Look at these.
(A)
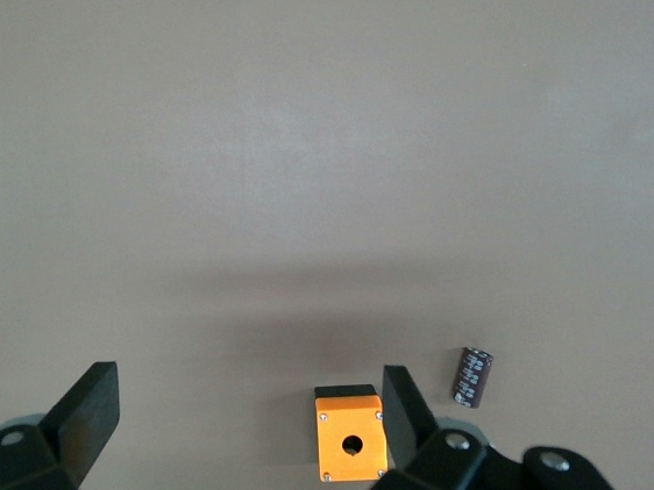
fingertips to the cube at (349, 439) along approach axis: 12.0 inches
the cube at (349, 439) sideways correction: right 3.4 inches
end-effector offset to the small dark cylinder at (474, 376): right 9.0 inches; down 6.5 inches; forward 12.7 inches
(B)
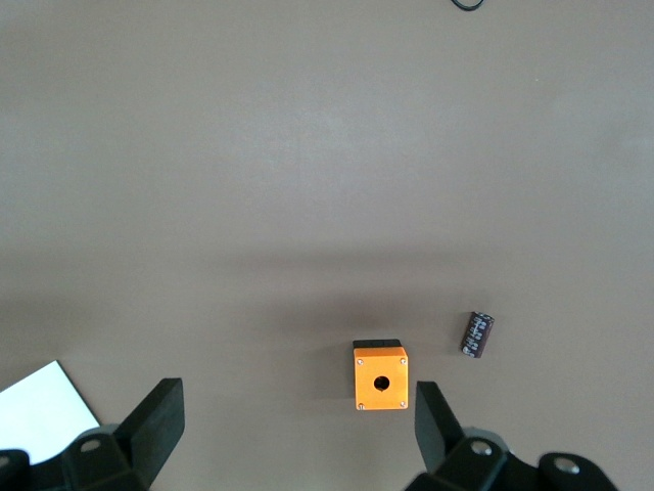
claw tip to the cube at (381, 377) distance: 16.7 inches
